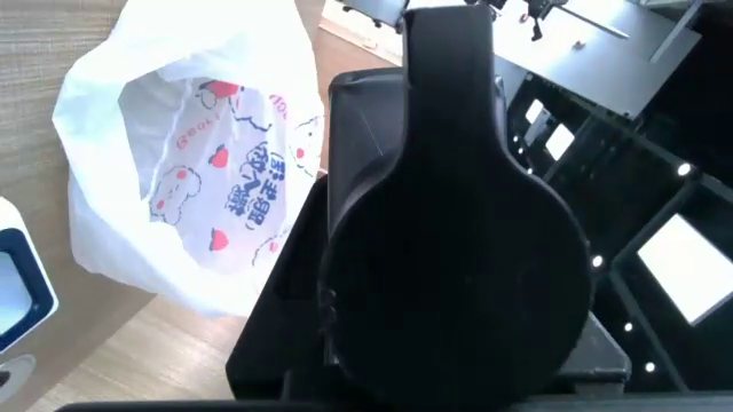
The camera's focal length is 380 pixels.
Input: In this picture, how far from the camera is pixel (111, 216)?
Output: I'd say 29.2 cm.
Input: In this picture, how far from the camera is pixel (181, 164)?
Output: I'd say 48.1 cm.
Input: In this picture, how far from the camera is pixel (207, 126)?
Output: I'd say 47.6 cm.
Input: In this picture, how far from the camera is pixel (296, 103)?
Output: I'd say 39.3 cm.
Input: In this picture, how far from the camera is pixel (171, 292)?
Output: I'd say 36.9 cm.
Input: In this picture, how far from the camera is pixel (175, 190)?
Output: I'd say 49.2 cm.
